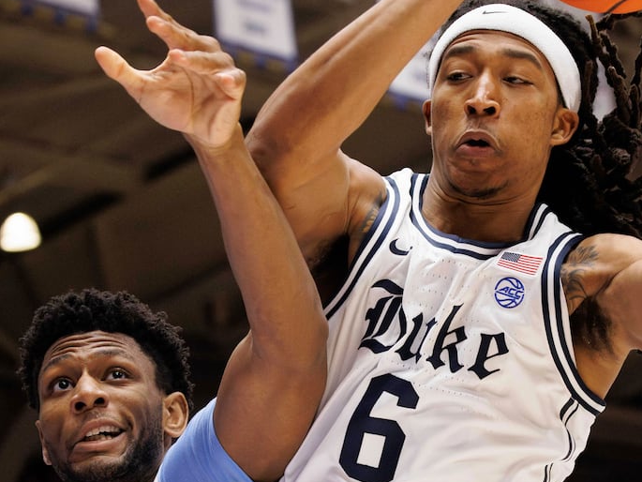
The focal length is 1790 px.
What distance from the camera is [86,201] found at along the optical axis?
17013 mm

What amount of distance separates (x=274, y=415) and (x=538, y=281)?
548 millimetres

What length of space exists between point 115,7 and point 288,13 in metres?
4.68

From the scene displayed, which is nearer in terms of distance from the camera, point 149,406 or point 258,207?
point 258,207

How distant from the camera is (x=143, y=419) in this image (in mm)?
3891

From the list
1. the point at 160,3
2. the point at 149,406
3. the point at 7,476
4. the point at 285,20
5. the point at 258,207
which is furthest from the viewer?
the point at 7,476

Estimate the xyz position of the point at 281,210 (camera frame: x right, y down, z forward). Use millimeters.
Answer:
(-71, -55, 3264)

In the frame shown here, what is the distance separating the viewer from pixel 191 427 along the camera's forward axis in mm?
3603

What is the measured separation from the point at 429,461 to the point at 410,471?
0.04m

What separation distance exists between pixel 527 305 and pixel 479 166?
11.3 inches

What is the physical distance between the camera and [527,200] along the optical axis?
347cm

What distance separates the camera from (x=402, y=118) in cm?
1445

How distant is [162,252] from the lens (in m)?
16.4

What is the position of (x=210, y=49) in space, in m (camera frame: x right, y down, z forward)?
(-0.19, -0.33, 3.08)

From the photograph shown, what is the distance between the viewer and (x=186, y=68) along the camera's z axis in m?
3.03

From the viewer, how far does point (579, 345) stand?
10.7 feet

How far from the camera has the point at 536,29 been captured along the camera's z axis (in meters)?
3.45

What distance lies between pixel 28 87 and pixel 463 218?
38.4ft

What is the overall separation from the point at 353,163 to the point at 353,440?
24.4 inches

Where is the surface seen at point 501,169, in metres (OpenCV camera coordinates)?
(0.34, -0.14, 3.36)

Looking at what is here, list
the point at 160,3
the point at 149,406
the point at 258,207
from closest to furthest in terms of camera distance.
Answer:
1. the point at 258,207
2. the point at 149,406
3. the point at 160,3

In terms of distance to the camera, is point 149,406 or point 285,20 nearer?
point 149,406

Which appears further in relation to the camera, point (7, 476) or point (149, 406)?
point (7, 476)
